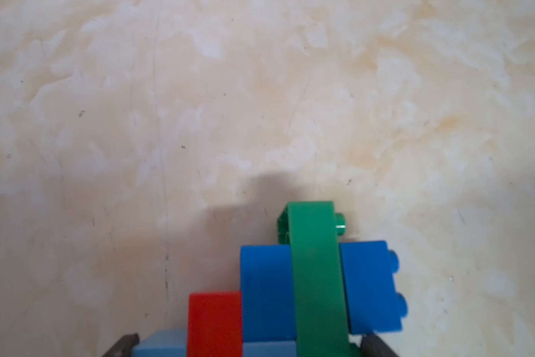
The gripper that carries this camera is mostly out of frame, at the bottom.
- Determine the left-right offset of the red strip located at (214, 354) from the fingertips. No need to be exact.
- left 1 centimetre
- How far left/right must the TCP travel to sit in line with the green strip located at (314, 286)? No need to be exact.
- right 2 centimetres
